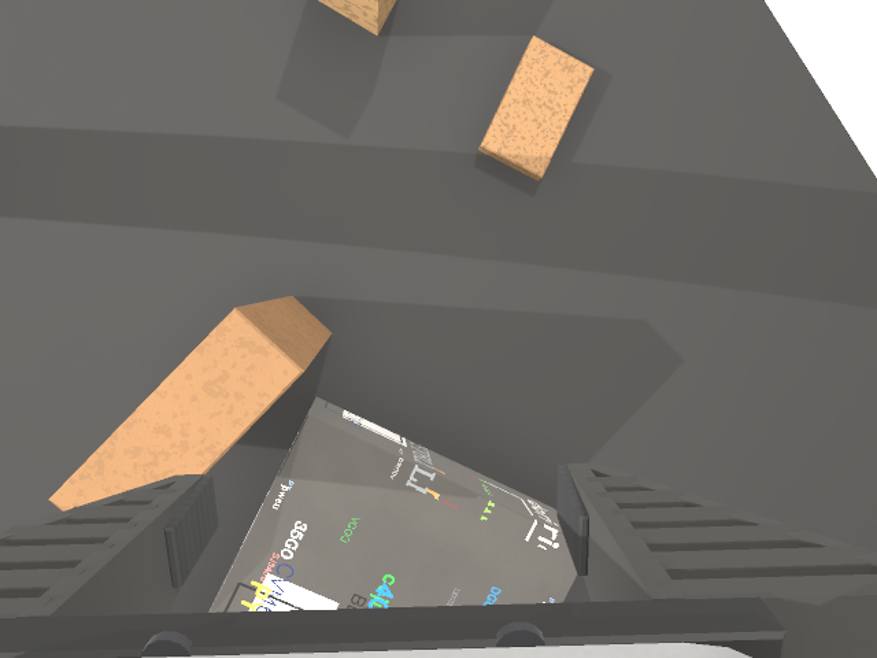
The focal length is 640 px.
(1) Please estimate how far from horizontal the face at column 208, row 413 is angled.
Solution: approximately 0 deg
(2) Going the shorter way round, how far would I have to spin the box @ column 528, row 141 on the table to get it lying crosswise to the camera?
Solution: approximately 64 deg
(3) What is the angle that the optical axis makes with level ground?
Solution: approximately 83 deg
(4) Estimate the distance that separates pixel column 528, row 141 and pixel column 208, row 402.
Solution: approximately 211 millimetres
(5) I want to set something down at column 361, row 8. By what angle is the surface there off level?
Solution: approximately 90 deg
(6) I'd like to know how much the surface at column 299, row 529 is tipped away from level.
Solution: approximately 0 deg
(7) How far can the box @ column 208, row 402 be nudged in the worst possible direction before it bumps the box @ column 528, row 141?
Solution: approximately 121 millimetres
